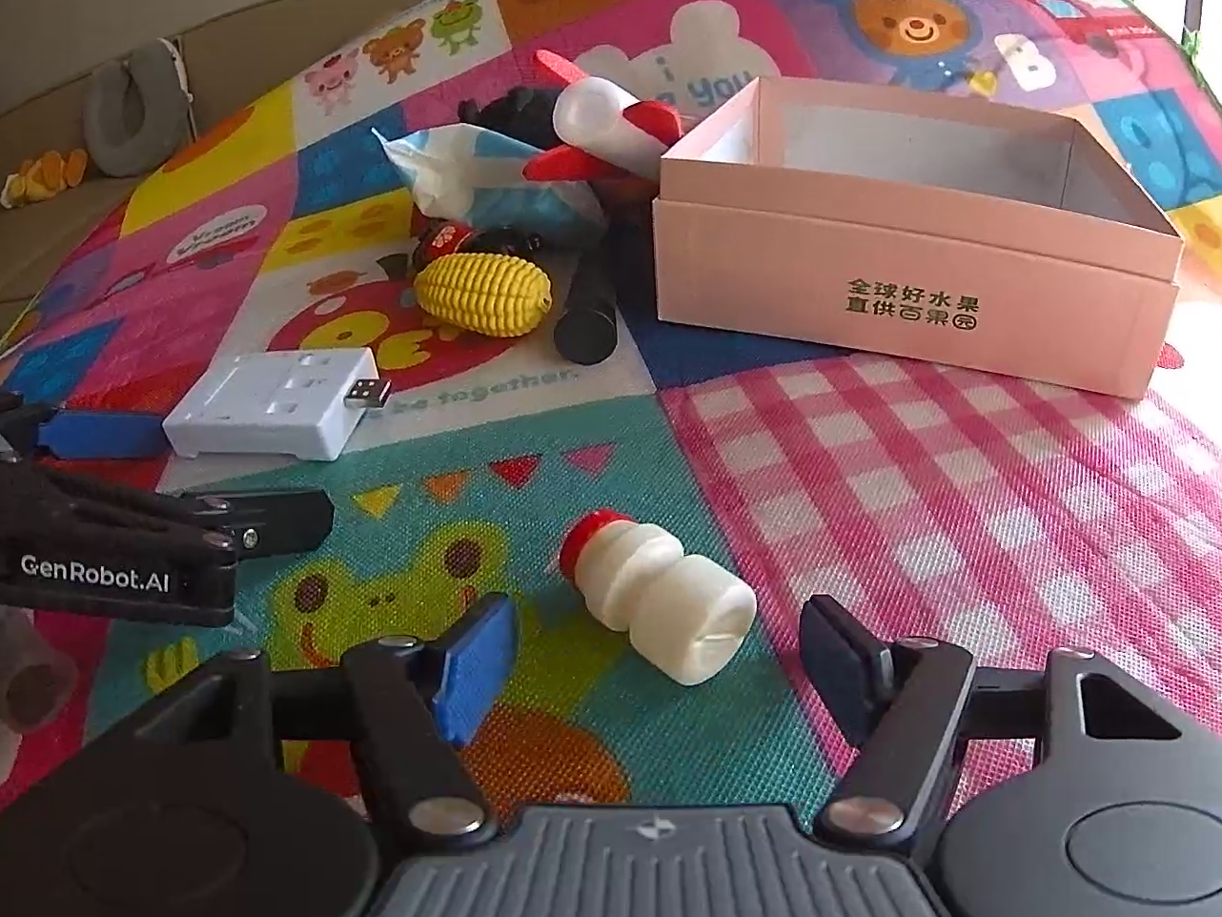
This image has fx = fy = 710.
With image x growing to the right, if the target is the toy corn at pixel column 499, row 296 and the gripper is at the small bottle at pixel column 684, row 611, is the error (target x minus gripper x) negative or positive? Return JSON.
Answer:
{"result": "negative"}
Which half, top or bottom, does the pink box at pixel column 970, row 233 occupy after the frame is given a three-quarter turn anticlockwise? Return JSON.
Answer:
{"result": "bottom"}
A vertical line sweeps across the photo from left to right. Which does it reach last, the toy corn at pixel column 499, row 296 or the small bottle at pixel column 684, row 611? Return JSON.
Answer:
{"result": "the small bottle"}
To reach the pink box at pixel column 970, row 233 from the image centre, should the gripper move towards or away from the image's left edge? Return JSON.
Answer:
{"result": "away from"}
